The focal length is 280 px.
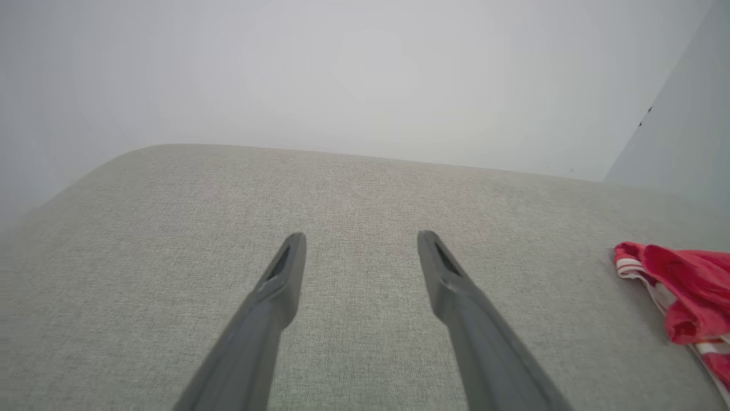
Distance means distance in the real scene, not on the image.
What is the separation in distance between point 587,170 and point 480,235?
61.8 cm

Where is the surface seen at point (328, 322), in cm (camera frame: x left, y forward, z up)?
(2.5, 20.1, -9.0)

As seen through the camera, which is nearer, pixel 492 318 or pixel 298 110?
pixel 492 318

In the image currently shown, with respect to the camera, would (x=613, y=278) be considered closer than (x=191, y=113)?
Yes

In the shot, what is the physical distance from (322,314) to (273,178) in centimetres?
20.7

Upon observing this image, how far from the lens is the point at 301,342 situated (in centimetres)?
18.9

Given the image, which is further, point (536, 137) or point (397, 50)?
point (536, 137)

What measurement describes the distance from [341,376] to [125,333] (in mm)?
148

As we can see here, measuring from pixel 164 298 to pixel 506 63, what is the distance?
25.26 inches

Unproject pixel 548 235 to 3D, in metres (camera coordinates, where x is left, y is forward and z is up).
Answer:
(-0.205, 0.309, -0.043)

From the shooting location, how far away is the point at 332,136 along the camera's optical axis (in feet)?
1.970

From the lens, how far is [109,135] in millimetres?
561

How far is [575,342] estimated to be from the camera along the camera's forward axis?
8.19 inches

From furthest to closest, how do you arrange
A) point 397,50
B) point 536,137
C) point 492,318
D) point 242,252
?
point 536,137, point 397,50, point 242,252, point 492,318

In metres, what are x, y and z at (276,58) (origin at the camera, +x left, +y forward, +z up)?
(0.158, 0.511, 0.251)

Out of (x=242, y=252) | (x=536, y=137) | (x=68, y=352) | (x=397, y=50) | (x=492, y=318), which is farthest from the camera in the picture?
(x=536, y=137)

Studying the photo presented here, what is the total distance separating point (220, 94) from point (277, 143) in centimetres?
13.9

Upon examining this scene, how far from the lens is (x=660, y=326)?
0.739 ft

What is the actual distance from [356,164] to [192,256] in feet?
0.827

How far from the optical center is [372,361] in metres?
0.184

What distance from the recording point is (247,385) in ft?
0.190

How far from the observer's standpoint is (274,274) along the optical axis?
8.5 centimetres

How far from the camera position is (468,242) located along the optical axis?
28.4cm
